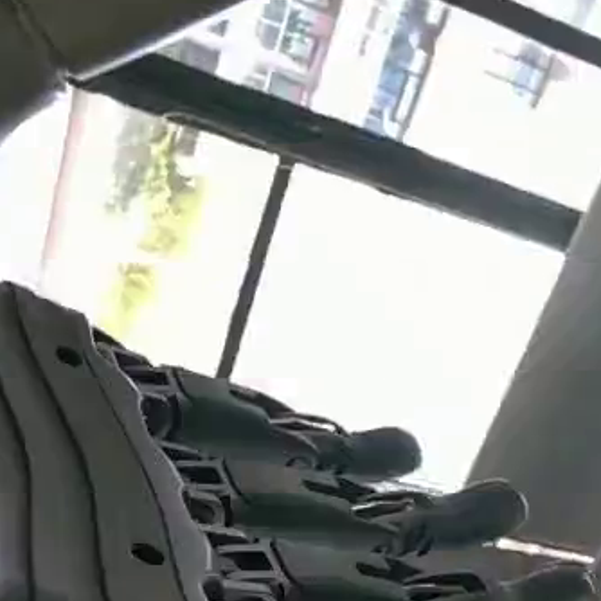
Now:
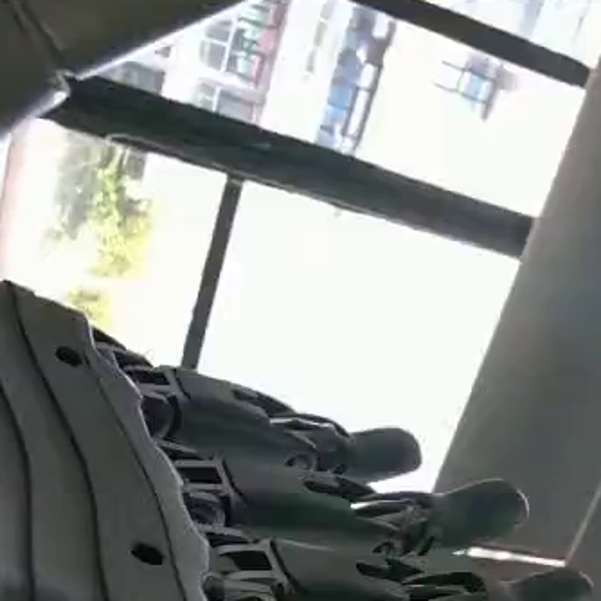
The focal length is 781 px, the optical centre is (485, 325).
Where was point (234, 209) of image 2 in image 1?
[284, 190]
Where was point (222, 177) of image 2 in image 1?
[273, 157]
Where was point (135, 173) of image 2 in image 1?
[187, 150]
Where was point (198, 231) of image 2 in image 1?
[247, 210]
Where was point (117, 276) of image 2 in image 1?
[165, 251]
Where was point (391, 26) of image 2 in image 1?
[444, 12]
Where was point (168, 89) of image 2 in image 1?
[222, 68]
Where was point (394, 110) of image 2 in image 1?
[444, 96]
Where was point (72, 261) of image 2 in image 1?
[124, 234]
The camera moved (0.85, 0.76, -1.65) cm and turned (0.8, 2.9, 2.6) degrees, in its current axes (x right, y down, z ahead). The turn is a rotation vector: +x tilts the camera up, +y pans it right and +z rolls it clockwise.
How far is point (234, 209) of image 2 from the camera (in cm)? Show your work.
In image 1: (284, 190)
Lens distortion: small
Without the rotation = (284, 190) rotated by (-0.8, -2.9, -2.6) degrees = (236, 210)
Disparity in x = 236 − 234 = 2 px, too small to triangulate
Depth ≈ 300.3 cm
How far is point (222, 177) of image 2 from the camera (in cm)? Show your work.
In image 1: (273, 157)
Lens distortion: small
Without the rotation = (273, 157) rotated by (-0.8, -2.9, -2.6) degrees = (223, 177)
Disparity in x = 223 − 222 = 1 px, too small to triangulate
Depth ≈ 297.4 cm
